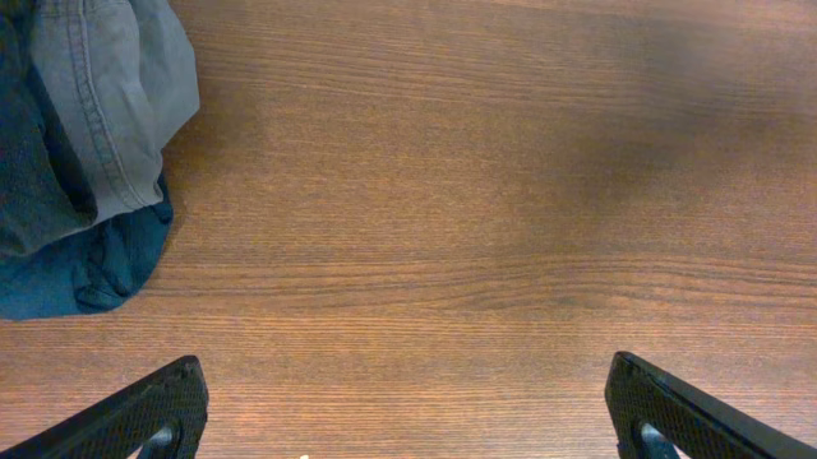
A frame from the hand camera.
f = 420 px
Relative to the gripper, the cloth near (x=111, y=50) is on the left.
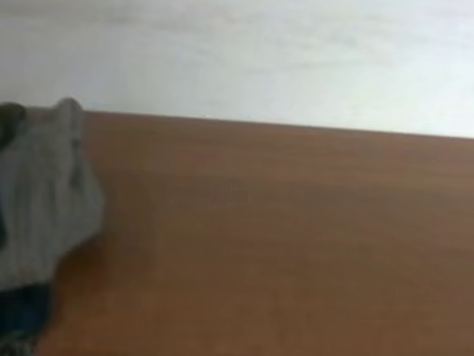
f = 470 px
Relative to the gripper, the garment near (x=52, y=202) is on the left.
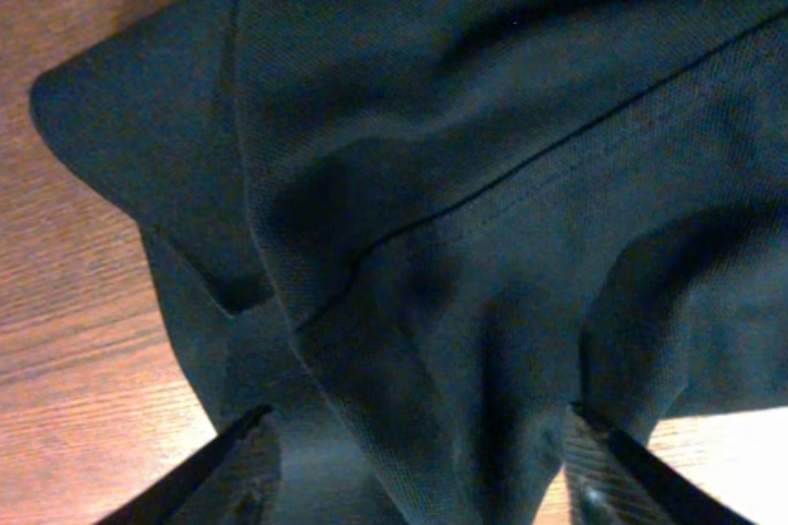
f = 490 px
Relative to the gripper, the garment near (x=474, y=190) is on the right.
